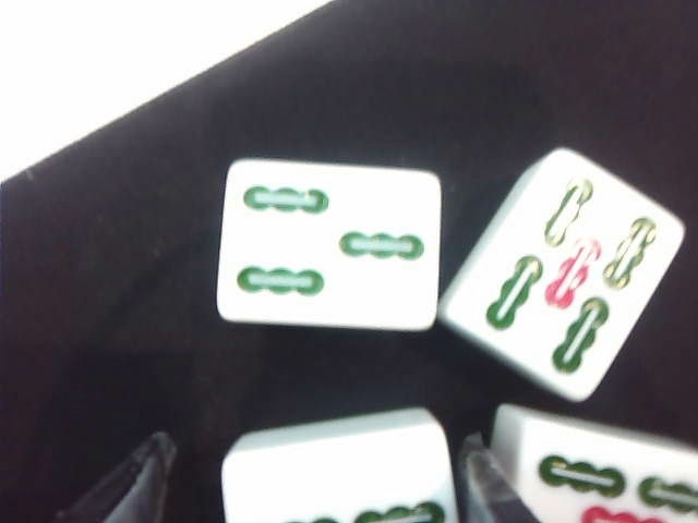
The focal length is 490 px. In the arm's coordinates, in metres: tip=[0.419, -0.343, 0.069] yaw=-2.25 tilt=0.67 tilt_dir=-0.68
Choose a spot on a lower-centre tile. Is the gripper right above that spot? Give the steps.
Lower-centre tile: pixel (338, 469)
Where the gripper would land: (310, 460)
Error right in the picture ≈ 0.005 m
Error up in the picture ≈ -0.002 m
Picture right, in the arm's axes = (cos(yaw), sin(yaw)) = (cos(-2.25), sin(-2.25)) = (-0.628, -0.778)
Picture up, in the arm's axes = (-sin(yaw), cos(yaw)) = (0.778, -0.628)
Move = error right * picture right + error up * picture up = 0.005 * (-0.628, -0.778) + (-0.002) * (0.778, -0.628) = (-0.005, -0.003) m
Goal = tip + move = (0.419, -0.343) + (-0.005, -0.003) = (0.414, -0.346) m
Distance to move = sqrt((-0.005)^2 + (-0.003)^2) = 0.006 m
Lined up (within 0.02 m)? 0.006 < 0.02, so yes
